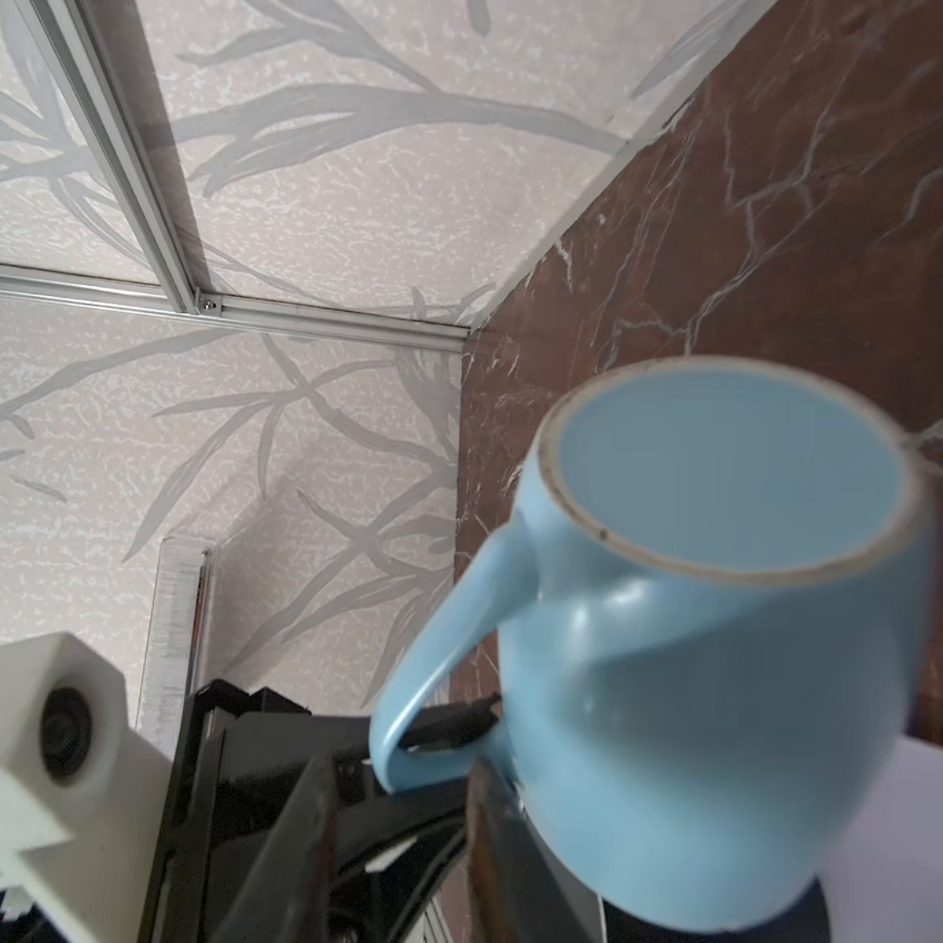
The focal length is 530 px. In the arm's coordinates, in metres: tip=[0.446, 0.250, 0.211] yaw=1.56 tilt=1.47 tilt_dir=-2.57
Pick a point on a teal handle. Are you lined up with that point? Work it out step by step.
Teal handle: at (493, 591)
Where the gripper would land if lowered vertically: (613, 780)
Gap right in the picture: about 0.015 m, ignoring height (the point only appears left of the landing spot because of the viewpoint)
Gap up in the picture: about 0.028 m
Picture right, in the arm's axes = (cos(yaw), sin(yaw)) = (cos(1.56), sin(1.56)) = (0.011, 1.000)
Picture up, in the arm's axes = (-sin(yaw), cos(yaw)) = (-1.000, 0.011)
Move = gap right * picture right + gap up * picture up = 0.015 * (0.011, 1.000) + 0.028 * (-1.000, 0.011) = (-0.028, 0.015) m
Goal = tip + move = (0.446, 0.250) + (-0.028, 0.015) = (0.418, 0.265) m
Distance to move = sqrt((-0.028)^2 + 0.015^2) = 0.032 m
Lined up (within 0.02 m)? 0.032 >= 0.02, so no
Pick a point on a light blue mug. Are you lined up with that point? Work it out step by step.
Light blue mug: at (703, 577)
Where the gripper would land if lowered vertically: (613, 780)
Gap right in the picture: about 0.042 m
Gap up in the picture: about 0.022 m
Picture right, in the arm's axes = (cos(yaw), sin(yaw)) = (cos(1.56), sin(1.56)) = (0.011, 1.000)
Picture up, in the arm's axes = (-sin(yaw), cos(yaw)) = (-1.000, 0.011)
Move = gap right * picture right + gap up * picture up = 0.042 * (0.011, 1.000) + 0.022 * (-1.000, 0.011) = (-0.022, 0.042) m
Goal = tip + move = (0.446, 0.250) + (-0.022, 0.042) = (0.424, 0.292) m
Distance to move = sqrt((-0.022)^2 + 0.042^2) = 0.047 m
Lined up (within 0.02 m)? 0.047 >= 0.02, so no
